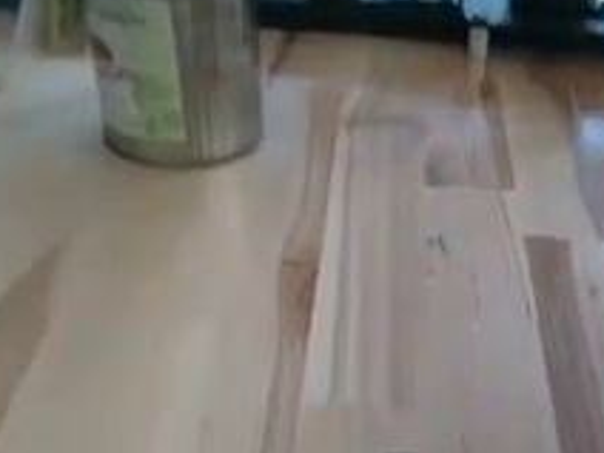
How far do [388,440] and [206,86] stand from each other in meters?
0.203

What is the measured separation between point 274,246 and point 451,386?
111 millimetres

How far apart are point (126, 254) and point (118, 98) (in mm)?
87

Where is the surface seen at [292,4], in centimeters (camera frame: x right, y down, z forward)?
(-0.3, -13.5, 59.7)

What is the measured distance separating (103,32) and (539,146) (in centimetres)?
21.4

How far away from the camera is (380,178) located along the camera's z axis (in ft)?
1.467

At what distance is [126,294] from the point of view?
37.2 cm

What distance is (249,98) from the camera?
459 mm

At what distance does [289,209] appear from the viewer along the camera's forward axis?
16.70 inches

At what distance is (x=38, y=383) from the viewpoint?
33.0 centimetres

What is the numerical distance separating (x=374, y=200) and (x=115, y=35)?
131mm

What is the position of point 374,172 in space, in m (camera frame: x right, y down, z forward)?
(0.036, -0.026, 0.452)

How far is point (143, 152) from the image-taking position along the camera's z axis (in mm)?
455

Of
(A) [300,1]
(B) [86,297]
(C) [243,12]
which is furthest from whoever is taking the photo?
(A) [300,1]

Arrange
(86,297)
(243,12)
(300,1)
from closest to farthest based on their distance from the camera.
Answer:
(86,297) < (243,12) < (300,1)

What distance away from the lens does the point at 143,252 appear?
0.396 meters

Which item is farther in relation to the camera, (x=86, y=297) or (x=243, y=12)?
(x=243, y=12)

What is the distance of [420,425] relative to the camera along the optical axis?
306mm

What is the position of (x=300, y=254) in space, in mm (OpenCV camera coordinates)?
(1, 12, 393)

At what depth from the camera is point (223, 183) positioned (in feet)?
1.456

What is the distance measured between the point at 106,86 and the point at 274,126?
0.280ft
